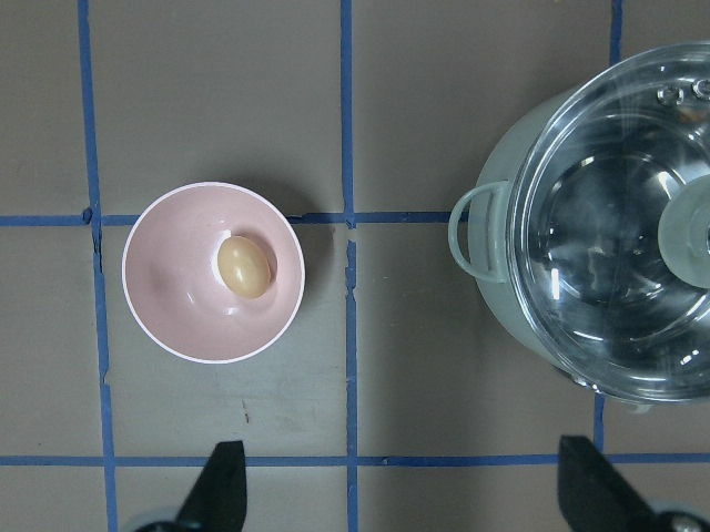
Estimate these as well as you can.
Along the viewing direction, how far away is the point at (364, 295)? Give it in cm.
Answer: It's about 48.3 cm away.
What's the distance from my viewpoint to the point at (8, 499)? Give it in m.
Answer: Looks like 0.506 m.
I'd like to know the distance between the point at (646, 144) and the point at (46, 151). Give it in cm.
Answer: Estimated: 52.2 cm.
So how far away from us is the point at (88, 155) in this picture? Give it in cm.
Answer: Estimated at 47.3 cm.
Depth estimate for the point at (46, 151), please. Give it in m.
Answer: Roughly 0.472 m from the viewpoint.
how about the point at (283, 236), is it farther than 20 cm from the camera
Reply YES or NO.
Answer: YES
